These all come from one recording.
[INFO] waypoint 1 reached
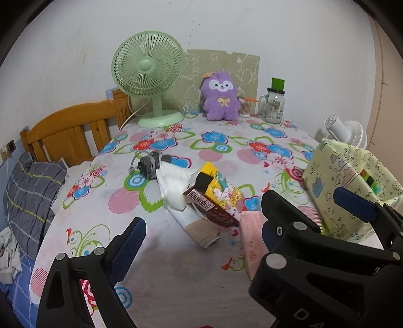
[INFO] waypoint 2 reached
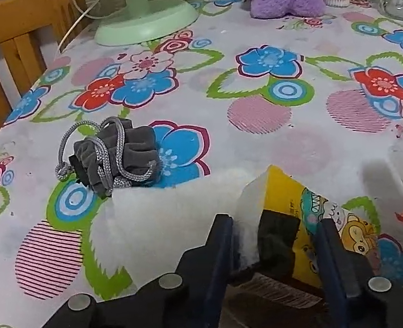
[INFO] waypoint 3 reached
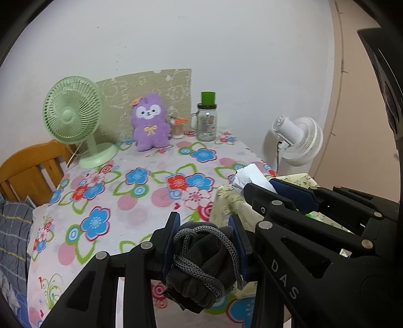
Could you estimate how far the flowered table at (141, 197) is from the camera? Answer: 34.5 centimeters.
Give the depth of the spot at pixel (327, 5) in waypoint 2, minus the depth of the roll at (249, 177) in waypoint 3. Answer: 32.0 centimeters.
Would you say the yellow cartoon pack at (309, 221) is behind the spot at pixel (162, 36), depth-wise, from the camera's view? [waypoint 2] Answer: No.
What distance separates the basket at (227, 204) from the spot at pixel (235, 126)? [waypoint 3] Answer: 63.9 centimeters.
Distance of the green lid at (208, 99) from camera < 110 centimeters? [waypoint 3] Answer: Yes.
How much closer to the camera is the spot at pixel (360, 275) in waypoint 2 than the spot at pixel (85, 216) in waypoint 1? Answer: 11.5 centimeters.
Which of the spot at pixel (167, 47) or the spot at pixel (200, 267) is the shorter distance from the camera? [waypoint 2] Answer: The spot at pixel (200, 267).
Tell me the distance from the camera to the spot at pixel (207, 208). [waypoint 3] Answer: 32.3 centimeters.
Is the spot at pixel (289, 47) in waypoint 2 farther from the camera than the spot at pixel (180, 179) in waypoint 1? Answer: Yes.
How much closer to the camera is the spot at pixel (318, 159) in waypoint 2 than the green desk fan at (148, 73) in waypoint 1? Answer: 13.6 centimeters.
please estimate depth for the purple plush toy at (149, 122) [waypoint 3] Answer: 49.8 centimeters.
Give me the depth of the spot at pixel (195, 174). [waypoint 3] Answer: 41.8 centimeters.
